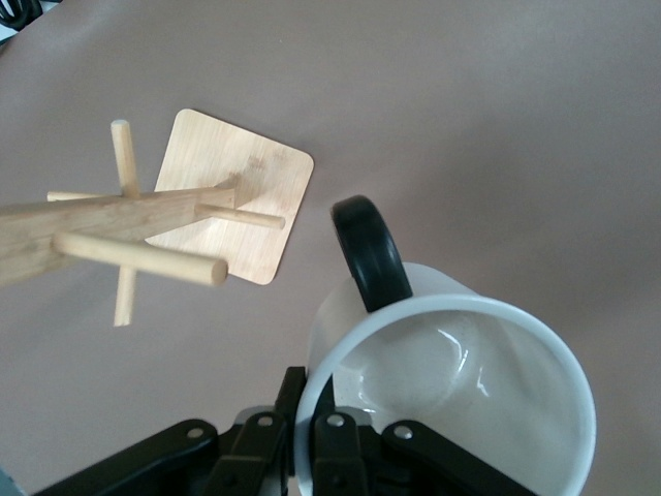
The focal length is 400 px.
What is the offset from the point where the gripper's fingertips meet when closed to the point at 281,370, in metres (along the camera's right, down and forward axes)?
(-0.056, 0.087, 0.340)

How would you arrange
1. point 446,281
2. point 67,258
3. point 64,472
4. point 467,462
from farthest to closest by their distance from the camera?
point 64,472, point 67,258, point 446,281, point 467,462

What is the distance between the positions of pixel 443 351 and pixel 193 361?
39.3 cm

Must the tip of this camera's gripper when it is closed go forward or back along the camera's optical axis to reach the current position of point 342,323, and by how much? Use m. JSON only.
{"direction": "back", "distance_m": 0.023}

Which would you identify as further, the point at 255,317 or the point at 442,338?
the point at 255,317

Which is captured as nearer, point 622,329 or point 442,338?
point 442,338

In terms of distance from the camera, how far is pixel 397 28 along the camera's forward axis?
0.429m

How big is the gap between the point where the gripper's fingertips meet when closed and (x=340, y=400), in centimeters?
4.9

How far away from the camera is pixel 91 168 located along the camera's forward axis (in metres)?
0.460

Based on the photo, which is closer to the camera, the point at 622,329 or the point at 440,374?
the point at 440,374

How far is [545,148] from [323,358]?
0.429 meters

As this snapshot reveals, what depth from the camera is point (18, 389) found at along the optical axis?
513 millimetres

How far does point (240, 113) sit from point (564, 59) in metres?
0.361

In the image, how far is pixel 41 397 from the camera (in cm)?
51.5

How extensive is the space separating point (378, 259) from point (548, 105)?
425 mm

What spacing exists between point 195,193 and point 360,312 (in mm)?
241

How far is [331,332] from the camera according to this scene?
0.148m

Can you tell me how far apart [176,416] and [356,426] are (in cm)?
48.1

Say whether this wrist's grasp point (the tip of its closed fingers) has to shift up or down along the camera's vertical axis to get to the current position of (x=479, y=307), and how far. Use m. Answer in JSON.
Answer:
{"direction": "up", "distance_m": 0.045}

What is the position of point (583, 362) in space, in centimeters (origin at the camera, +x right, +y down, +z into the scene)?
(31.3, 13.8, 49.8)

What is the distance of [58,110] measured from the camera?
44.8cm

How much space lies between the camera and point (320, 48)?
43.3 cm

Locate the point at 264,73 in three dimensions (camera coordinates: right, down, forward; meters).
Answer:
(-0.076, -0.197, 0.439)

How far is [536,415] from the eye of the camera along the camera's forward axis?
0.155m

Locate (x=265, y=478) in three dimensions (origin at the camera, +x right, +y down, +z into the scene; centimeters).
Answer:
(-1.5, 5.1, 9.0)

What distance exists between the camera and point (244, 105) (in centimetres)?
44.6

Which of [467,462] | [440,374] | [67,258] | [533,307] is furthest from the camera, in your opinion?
[533,307]
